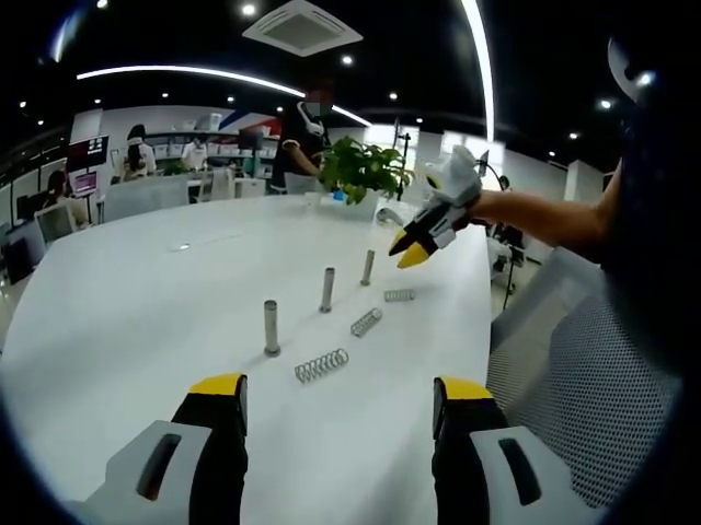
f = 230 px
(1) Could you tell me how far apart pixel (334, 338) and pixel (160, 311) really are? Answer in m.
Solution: about 0.225 m
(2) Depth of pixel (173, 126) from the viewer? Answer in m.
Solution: about 2.671 m
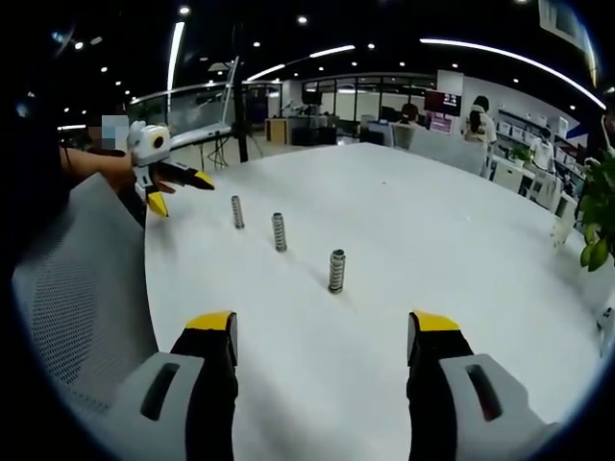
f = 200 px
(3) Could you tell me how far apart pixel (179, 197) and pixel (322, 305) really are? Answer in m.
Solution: about 0.510 m
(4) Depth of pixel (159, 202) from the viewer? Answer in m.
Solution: about 0.237 m
